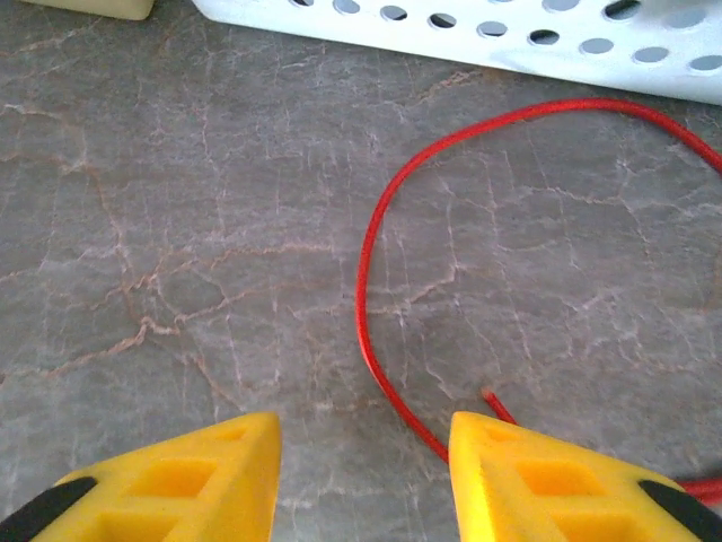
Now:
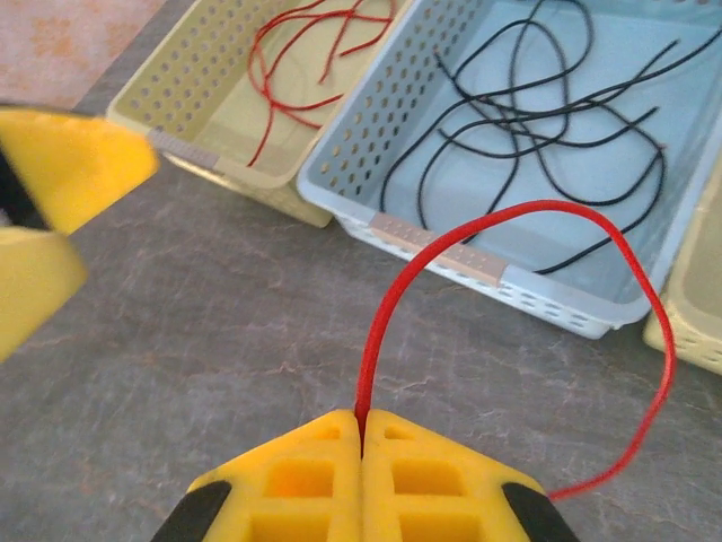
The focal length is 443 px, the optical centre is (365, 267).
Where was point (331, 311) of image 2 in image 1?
[213, 188]
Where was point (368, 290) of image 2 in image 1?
[279, 126]
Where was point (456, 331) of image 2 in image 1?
[484, 162]
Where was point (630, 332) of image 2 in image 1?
out of view
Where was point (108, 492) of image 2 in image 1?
out of view
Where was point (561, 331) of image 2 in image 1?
[680, 108]
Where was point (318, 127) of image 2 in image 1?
out of view
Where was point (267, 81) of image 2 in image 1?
out of view
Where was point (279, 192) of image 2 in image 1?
out of view
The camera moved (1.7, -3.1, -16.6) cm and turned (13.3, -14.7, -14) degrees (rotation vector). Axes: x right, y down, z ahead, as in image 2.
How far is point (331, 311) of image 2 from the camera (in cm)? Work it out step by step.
In image 1: (213, 188)
Lens distortion: small
Without the rotation = (213, 188) rotated by (-13.3, 14.7, 14) degrees = (343, 274)
Parallax in y = 274 - 311 = -37 px
Pixels from centre = 274 - 267 = 7 px
Depth = (focal length · move down - pixels from centre · move ahead) / parallax = (443 · (-3.1) - 7 · (-16.6)) / (-37) = (-1373.3 - (-116.2)) / (-37) = -1257.1 / (-37) = 34.0 cm
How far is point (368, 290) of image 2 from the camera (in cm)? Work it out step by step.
In image 1: (279, 126)
Lens distortion: small
Without the rotation = (279, 126) rotated by (-13.3, 14.7, 14) degrees = (417, 231)
Parallax in y = 231 - 290 = -59 px
Pixels from centre = 231 - 267 = -36 px
Depth = (focal length · move down - pixels from centre · move ahead) / parallax = (443 · (-3.1) - (-36) · (-16.6)) / (-59) = (-1373.3 - 597.6) / (-59) = -1970.9 / (-59) = 33.4 cm
